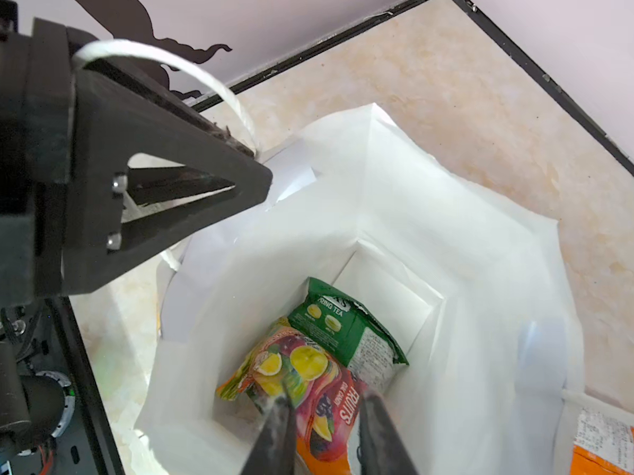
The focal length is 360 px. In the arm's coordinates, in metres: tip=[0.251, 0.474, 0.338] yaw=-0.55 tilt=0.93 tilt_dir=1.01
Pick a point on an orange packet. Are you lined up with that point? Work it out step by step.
Orange packet: pixel (327, 440)
Going straight down, the gripper lands at: (316, 404)
Error right in the picture ~ 0.007 m
Error up in the picture ~ -0.021 m
Picture right, in the arm's axes = (cos(yaw), sin(yaw)) = (cos(-0.55), sin(-0.55)) = (0.853, -0.523)
Picture up, in the arm's axes = (-sin(yaw), cos(yaw)) = (0.523, 0.853)
Move = error right * picture right + error up * picture up = 0.007 * (0.853, -0.523) + (-0.021) * (0.523, 0.853) = (-0.005, -0.022) m
Target = tip + move = (0.251, 0.474) + (-0.005, -0.022) = (0.246, 0.452) m
Distance to move = sqrt((-0.005)**2 + (-0.022)**2) = 0.023 m
Lined up (within 0.02 m)? 0.023 >= 0.02, so no
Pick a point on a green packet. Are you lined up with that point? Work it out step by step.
Green packet: pixel (343, 326)
Going straight down, the gripper lands at: (316, 404)
Error right in the picture ~ 0.027 m
Error up in the picture ~ 0.066 m
Picture right, in the arm's axes = (cos(yaw), sin(yaw)) = (cos(-0.55), sin(-0.55)) = (0.853, -0.523)
Picture up, in the arm's axes = (-sin(yaw), cos(yaw)) = (0.523, 0.853)
Move = error right * picture right + error up * picture up = 0.027 * (0.853, -0.523) + 0.066 * (0.523, 0.853) = (0.058, 0.042) m
Target = tip + move = (0.251, 0.474) + (0.058, 0.042) = (0.309, 0.516) m
Distance to move = sqrt(0.058**2 + 0.042**2) = 0.072 m
Lined up (within 0.02 m)? 0.072 >= 0.02, so no
